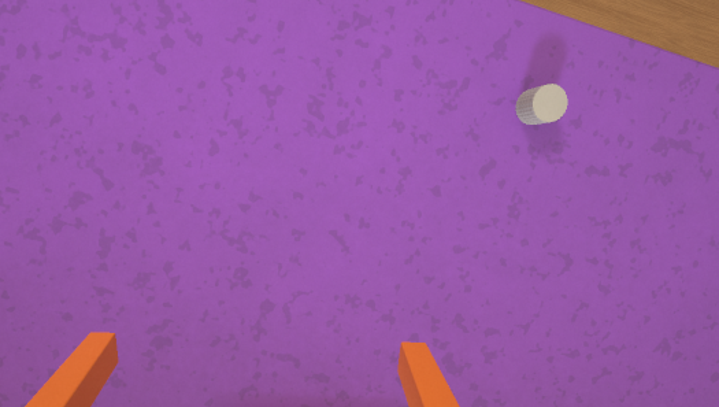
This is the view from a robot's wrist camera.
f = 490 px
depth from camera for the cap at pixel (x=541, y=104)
approx. 309 millimeters
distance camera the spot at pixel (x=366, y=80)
approx. 303 millimeters
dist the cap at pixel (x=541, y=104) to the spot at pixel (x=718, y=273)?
approx. 184 millimeters
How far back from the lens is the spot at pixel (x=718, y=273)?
approx. 368 millimeters
